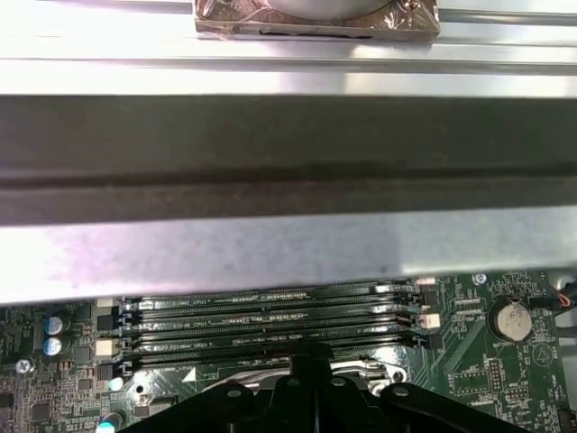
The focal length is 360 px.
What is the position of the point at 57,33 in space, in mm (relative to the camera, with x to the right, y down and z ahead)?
(-135, -111, 208)

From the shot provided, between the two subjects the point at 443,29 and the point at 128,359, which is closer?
the point at 128,359

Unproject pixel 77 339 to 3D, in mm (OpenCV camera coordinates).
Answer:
(-100, 56, 168)

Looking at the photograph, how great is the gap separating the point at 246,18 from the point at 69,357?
0.211 metres

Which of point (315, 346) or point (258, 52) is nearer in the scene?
point (315, 346)

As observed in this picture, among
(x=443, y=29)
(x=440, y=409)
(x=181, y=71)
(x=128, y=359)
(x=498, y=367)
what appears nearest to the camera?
(x=440, y=409)

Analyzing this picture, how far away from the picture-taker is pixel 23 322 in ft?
0.546

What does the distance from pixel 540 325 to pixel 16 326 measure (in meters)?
0.272

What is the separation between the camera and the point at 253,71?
0.721 ft

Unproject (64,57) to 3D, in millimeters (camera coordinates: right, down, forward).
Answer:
(-130, -96, 206)

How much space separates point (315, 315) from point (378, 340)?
35 millimetres

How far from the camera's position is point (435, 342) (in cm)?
17.1

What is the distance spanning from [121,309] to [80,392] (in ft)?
0.149

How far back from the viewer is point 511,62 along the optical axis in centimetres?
24.2

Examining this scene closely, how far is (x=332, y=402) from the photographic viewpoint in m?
0.098

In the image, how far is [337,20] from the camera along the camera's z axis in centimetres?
22.6

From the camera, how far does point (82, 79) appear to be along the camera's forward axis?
0.206m

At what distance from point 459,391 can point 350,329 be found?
0.225ft

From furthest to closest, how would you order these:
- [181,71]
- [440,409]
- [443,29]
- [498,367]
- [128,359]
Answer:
[443,29], [181,71], [498,367], [128,359], [440,409]

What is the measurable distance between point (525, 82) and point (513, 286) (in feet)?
0.467

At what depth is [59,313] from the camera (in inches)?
6.62

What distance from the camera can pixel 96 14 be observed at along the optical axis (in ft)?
0.701

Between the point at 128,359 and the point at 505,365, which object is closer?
the point at 128,359
